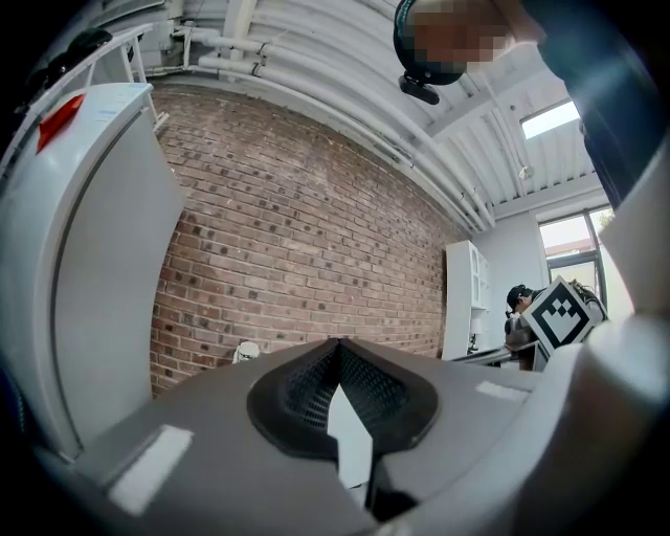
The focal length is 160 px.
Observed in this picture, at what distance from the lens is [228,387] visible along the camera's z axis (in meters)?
0.049

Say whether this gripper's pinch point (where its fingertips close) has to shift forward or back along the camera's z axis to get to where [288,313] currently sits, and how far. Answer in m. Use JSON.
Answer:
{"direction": "forward", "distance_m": 0.625}

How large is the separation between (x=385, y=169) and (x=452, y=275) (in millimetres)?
1193

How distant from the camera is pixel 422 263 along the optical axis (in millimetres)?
1303

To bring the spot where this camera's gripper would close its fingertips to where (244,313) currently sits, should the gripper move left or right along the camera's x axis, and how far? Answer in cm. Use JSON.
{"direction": "left", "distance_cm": 42.1}

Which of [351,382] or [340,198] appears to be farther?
[340,198]

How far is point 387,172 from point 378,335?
1344mm

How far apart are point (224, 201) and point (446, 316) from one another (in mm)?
1903

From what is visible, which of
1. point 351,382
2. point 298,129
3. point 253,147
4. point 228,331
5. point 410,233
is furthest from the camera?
point 410,233

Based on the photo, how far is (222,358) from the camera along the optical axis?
560 mm

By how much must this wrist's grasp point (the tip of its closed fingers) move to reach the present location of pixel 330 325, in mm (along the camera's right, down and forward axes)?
(-40, 274, 717)

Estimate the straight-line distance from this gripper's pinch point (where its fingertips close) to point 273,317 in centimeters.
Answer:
69.3

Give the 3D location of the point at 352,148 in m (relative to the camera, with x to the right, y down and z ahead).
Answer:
(0.130, -0.943, 1.112)

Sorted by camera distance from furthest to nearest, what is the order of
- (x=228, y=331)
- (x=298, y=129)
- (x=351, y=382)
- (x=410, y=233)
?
(x=410, y=233) > (x=298, y=129) > (x=228, y=331) > (x=351, y=382)

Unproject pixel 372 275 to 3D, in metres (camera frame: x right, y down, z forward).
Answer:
(0.232, 0.073, 1.009)

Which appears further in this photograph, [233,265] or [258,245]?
[258,245]

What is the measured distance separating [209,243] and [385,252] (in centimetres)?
104.5

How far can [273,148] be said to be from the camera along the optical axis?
2.623 ft

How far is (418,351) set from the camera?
114.6 centimetres

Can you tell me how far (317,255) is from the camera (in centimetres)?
85.0

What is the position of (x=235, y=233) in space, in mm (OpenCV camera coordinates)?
(-473, -144, 664)

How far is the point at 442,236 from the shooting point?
5.182ft

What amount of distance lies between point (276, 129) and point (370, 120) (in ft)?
2.171

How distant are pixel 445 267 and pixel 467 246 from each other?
335 mm

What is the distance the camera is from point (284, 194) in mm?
803

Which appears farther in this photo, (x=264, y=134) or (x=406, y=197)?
(x=406, y=197)

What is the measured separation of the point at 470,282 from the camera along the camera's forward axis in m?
1.178
